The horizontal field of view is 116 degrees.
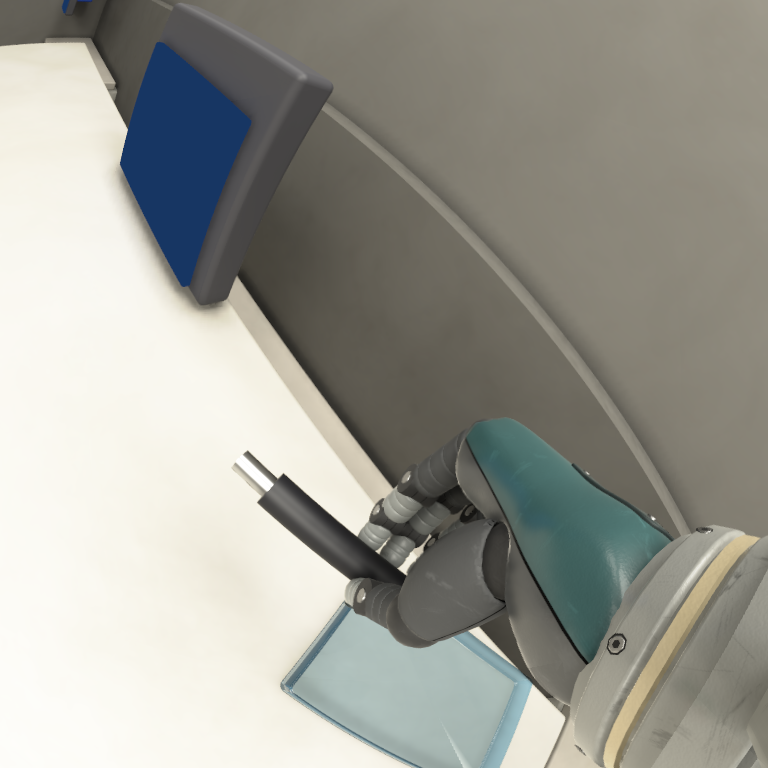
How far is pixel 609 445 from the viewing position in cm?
56.6

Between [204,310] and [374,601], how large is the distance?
455 mm

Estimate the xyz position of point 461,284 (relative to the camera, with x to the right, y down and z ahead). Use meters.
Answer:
(0.136, -0.175, 0.639)

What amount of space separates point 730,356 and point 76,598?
0.920 metres

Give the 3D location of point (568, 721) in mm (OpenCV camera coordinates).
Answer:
(540, 988, 696)

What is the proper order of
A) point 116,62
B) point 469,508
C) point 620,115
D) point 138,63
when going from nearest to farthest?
1. point 469,508
2. point 620,115
3. point 138,63
4. point 116,62

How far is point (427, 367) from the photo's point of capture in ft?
2.420

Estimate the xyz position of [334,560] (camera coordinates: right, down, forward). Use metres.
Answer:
(-0.023, 0.083, 0.164)

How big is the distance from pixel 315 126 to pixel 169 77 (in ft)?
1.350

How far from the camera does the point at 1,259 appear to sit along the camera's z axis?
298 millimetres

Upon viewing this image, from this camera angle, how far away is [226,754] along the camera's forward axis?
19.8cm

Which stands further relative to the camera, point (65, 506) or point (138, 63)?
point (138, 63)

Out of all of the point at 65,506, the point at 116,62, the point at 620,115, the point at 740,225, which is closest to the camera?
the point at 65,506

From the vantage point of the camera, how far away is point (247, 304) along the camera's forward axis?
930 mm

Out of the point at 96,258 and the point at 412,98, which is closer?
the point at 96,258

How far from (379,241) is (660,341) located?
556 mm

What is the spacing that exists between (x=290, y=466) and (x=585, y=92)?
74.9cm

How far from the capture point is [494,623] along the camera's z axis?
2.836 feet

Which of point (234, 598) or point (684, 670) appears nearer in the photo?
point (684, 670)

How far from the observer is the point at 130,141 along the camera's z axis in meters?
0.439

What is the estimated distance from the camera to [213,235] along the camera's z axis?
15.06 inches

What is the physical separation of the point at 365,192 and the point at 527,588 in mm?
749

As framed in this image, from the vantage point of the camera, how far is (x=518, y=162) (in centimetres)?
57.0
